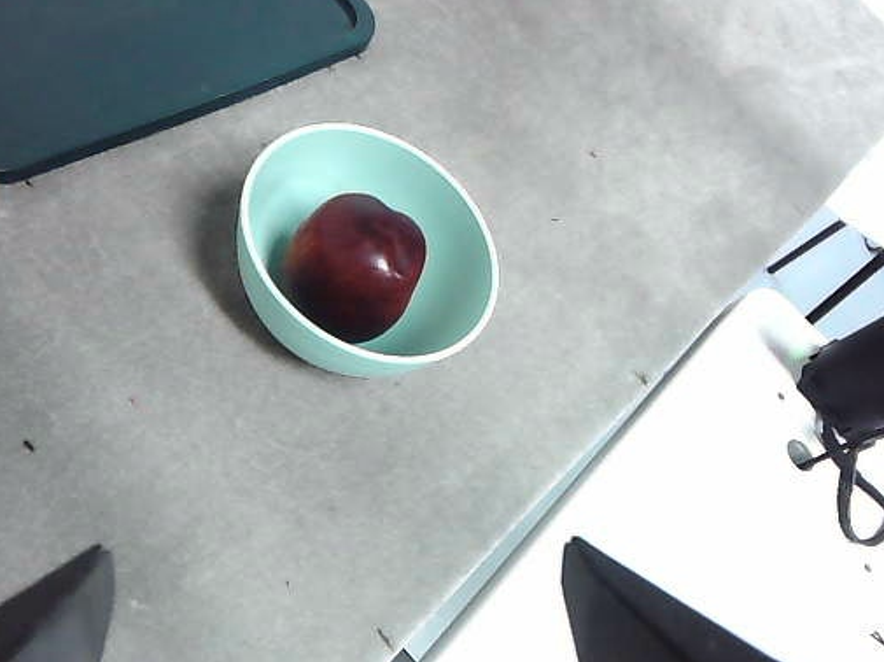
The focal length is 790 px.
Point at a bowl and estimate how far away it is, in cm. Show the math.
Pixel: (317, 161)
Edges: (321, 124), (404, 372)
Apparent size = sqrt((404 - 321)**2 + (372 - 124)**2) = 262 px
Actual size ~ 11.9 cm
Distance from the camera = focal length * actual size / apparent size = 790 * 11.9 / 262 = 35.9 cm
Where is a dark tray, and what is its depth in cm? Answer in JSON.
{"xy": [69, 55], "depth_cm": 38.3}
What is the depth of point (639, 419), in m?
0.426
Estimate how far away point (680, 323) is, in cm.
47.6
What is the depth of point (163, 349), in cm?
34.1
